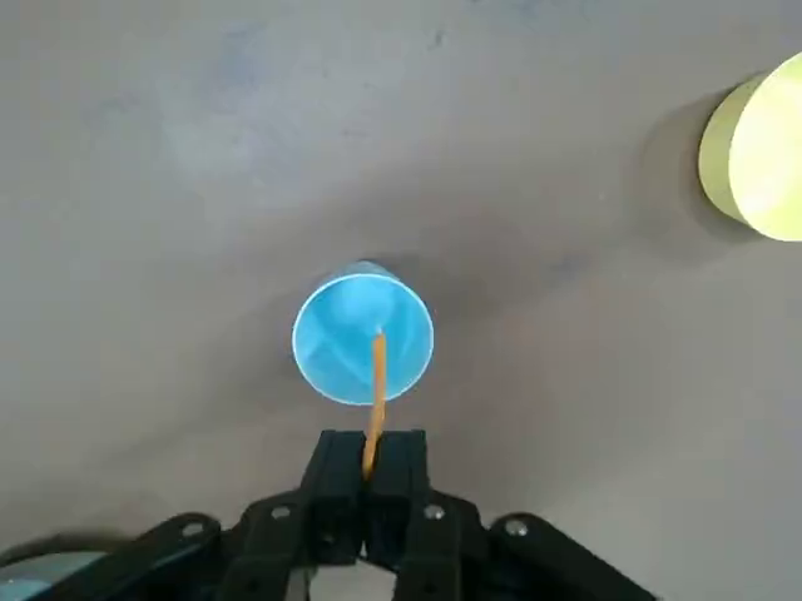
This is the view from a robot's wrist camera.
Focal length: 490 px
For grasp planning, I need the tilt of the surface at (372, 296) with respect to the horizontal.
10°
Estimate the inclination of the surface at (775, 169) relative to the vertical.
86°
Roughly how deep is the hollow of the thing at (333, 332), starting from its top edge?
7cm
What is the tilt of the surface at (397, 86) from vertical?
90°
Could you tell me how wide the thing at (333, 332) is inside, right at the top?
7cm
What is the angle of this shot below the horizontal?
73°
